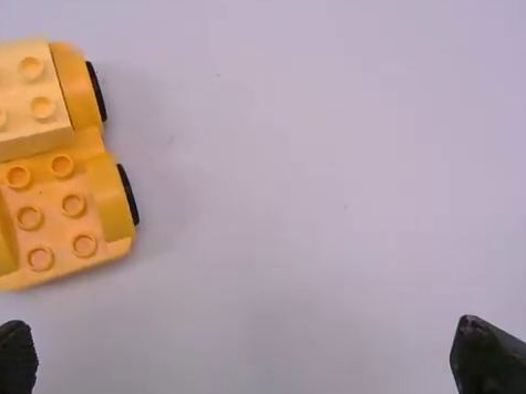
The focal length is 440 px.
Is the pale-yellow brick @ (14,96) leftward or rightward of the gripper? Pretty sure it's left.
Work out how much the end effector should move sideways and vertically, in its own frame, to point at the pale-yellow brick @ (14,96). The gripper should go 80 mm to the left and 34 mm up.
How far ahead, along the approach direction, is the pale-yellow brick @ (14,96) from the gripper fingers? Roughly 79 mm.
